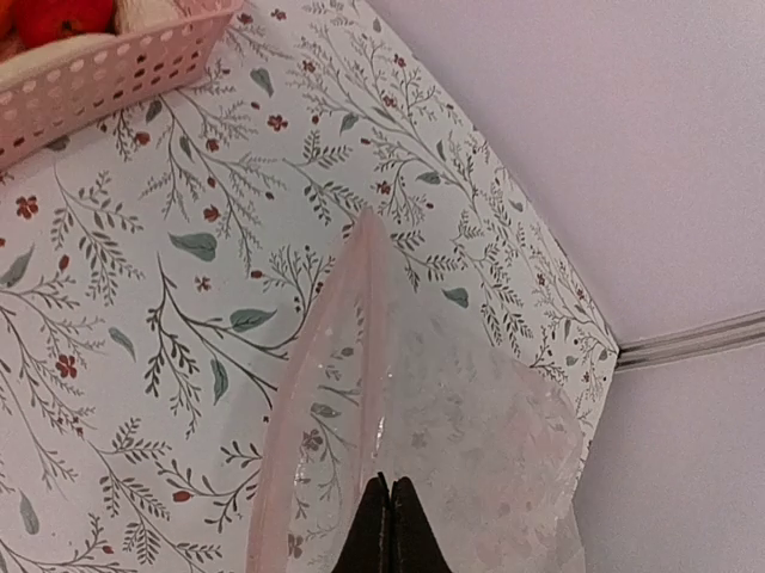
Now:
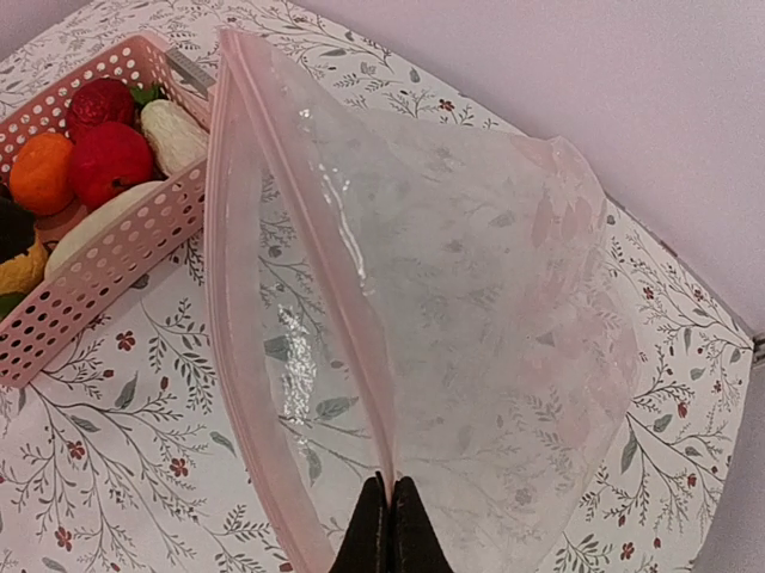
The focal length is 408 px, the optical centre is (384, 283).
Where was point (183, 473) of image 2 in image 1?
[71, 374]
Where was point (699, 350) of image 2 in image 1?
[575, 341]
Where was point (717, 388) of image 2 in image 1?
[586, 378]
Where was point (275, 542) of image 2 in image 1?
[170, 466]
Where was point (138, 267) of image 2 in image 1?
[63, 124]
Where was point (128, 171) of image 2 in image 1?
[87, 15]
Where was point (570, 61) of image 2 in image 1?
[529, 59]
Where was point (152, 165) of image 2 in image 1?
[110, 18]
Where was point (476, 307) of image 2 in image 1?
[395, 249]
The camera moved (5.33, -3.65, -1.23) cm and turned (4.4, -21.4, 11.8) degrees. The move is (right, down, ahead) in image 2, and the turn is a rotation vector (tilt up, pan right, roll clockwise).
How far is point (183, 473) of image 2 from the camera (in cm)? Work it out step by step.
Same point in image 1: (71, 374)
Lens distortion: too large to triangulate
Depth: about 24.0 cm
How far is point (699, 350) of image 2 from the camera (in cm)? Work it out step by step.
Same point in image 1: (575, 341)
Lens distortion: too large to triangulate
Depth: about 35.0 cm
